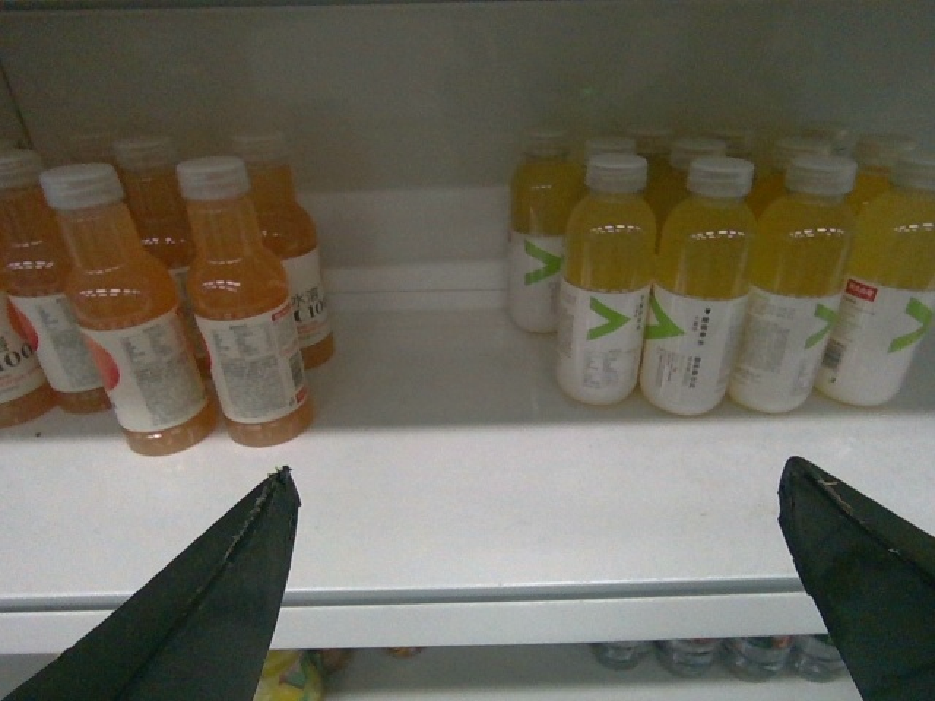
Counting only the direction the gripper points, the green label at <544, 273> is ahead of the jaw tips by 38 cm.
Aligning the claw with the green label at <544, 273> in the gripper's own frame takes 4 cm right and 11 cm down.
